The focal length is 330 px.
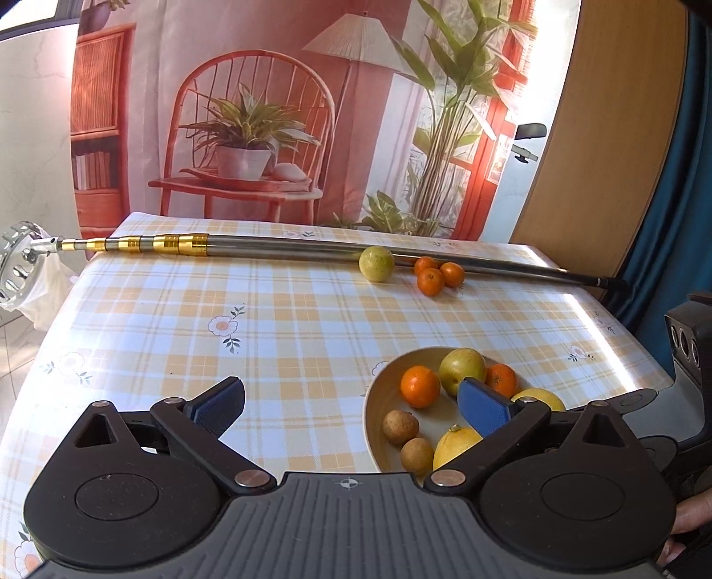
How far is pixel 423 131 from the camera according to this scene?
761 millimetres

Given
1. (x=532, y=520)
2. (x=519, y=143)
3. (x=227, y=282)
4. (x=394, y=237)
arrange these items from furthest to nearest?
(x=519, y=143) > (x=394, y=237) > (x=227, y=282) > (x=532, y=520)

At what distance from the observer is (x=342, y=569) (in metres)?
0.04

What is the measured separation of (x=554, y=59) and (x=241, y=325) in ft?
3.44

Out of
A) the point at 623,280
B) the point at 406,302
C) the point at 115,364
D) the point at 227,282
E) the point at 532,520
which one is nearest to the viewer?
the point at 532,520

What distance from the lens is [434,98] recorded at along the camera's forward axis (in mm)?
707

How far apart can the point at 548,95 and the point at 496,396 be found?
101.3 centimetres

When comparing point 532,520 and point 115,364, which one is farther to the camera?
point 115,364

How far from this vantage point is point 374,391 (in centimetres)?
26.2

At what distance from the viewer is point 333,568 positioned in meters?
0.04

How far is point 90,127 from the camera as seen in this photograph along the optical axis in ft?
1.90

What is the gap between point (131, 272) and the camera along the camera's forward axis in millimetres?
359

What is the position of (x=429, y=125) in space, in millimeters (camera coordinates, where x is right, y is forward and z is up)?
(207, 753, 447)

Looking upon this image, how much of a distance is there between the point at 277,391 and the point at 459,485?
23.7 centimetres

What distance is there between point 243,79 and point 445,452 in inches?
31.67

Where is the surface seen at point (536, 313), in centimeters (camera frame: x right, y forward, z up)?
(30.0, 47.1, -2.1)

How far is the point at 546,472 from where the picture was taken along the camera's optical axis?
54 mm

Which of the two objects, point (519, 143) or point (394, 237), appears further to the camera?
point (519, 143)

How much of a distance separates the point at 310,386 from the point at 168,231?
0.35 m

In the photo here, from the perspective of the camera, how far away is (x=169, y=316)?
316 mm

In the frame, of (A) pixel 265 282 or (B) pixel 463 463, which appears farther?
(A) pixel 265 282

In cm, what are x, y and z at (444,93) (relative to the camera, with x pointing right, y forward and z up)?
(24.3, 70.0, 52.4)

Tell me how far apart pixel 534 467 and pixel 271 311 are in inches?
12.87
